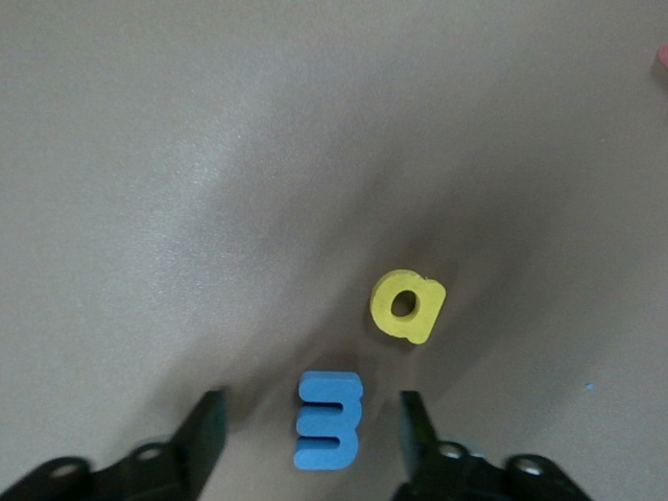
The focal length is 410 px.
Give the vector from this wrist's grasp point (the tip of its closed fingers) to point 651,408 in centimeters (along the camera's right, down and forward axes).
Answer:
(14.3, 0.3, 0.5)

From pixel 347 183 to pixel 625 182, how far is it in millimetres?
110

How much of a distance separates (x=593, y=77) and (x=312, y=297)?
135 mm

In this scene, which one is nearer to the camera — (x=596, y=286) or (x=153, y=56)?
(x=153, y=56)

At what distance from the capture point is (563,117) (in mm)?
153

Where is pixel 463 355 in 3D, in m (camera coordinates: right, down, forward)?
(0.051, 0.040, 0.161)

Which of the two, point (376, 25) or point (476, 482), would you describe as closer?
point (476, 482)

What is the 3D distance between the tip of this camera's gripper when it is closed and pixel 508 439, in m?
0.083

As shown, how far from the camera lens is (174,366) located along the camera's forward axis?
153 millimetres

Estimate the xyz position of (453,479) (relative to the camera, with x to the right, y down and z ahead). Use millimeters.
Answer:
(29, 55, 99)

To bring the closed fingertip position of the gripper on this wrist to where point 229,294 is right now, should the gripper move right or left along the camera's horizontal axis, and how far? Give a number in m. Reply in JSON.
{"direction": "left", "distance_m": 0.030}

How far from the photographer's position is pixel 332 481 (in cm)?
16.3

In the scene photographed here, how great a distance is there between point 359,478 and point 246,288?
0.297ft

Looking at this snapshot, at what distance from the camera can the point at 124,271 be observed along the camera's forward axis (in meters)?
0.147

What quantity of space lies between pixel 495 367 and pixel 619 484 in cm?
7.9

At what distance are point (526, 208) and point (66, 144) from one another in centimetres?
17.0

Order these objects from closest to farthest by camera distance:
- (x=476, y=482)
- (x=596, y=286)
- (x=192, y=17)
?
(x=476, y=482), (x=192, y=17), (x=596, y=286)

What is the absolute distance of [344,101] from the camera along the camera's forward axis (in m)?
0.146

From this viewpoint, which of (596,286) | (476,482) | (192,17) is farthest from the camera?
(596,286)

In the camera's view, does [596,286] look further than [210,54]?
Yes

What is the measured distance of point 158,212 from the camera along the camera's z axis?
0.146 metres

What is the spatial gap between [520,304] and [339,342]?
0.241 ft

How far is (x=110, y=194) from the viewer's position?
144mm

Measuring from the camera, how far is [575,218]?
6.21 inches

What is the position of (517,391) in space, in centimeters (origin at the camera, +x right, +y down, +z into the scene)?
(7.4, 5.6, 16.4)

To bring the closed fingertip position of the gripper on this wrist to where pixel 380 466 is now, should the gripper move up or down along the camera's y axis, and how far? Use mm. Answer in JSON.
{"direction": "down", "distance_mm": 24}

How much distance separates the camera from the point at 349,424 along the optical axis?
15.4 cm
